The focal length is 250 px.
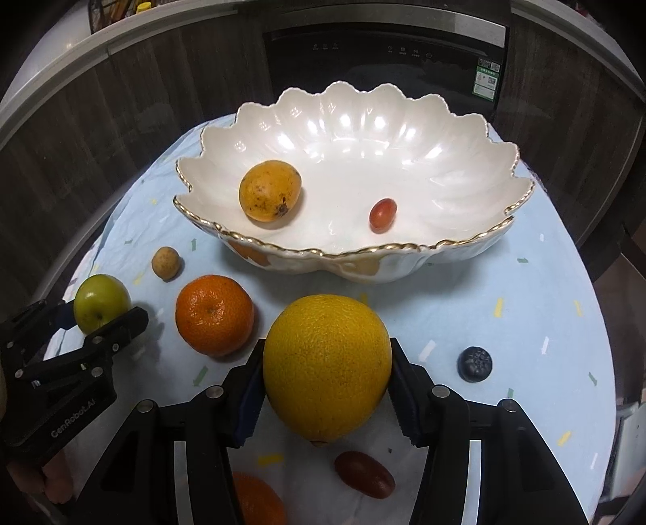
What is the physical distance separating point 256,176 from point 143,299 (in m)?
0.14

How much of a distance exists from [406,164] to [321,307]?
205mm

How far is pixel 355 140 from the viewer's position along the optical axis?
255mm

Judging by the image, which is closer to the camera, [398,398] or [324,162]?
[398,398]

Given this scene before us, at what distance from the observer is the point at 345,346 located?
0.08 metres

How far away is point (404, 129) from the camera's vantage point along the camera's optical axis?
23.9cm

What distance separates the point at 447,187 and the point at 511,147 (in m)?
0.07

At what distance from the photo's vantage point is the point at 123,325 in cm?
11.4

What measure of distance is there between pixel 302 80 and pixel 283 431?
715 millimetres

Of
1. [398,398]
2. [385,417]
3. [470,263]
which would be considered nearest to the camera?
[398,398]

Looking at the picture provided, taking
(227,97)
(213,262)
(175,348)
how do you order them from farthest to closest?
1. (227,97)
2. (213,262)
3. (175,348)

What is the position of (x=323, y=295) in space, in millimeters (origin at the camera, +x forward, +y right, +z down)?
(103, -1, 7)

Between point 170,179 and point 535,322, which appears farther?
point 170,179

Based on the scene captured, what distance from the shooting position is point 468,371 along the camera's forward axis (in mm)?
116

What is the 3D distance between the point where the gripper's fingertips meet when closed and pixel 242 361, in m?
0.05

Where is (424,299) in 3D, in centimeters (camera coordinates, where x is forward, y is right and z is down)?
(15.2, 6.3, 1.4)

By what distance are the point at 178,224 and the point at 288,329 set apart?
19.5cm

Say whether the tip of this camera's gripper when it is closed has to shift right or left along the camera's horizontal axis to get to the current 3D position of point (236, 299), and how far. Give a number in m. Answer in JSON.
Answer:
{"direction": "left", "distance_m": 0.050}

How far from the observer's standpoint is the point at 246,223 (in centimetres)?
18.0

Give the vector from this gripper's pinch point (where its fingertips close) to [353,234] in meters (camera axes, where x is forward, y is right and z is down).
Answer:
(0.051, 0.019, -0.069)

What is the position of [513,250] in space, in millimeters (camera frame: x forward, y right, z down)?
(165, 157, -23)

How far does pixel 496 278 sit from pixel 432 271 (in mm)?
53

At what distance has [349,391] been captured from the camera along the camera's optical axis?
7.8cm

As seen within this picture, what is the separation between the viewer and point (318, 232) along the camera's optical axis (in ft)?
0.60

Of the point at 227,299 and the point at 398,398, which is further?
the point at 227,299

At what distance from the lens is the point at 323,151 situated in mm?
251

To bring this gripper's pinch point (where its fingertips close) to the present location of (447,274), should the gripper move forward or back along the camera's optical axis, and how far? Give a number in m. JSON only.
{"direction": "forward", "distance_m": 0.031}
